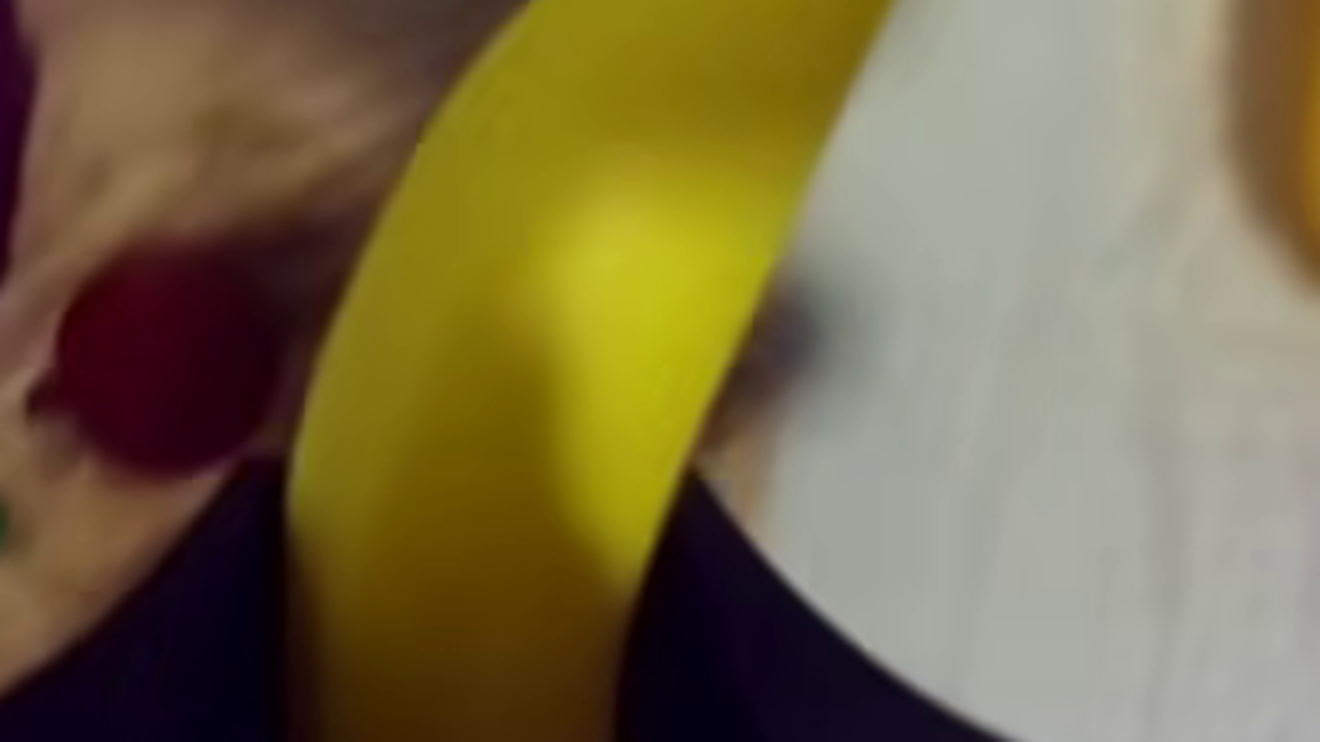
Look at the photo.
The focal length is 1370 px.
**Question:** distance from camera to the small red fruit? No need to be exact.
**Answer:** Maybe 26 centimeters.

**Question:** Check whether the width of the small red fruit is under 2.2 centimeters. Answer yes or no.
**Answer:** No.

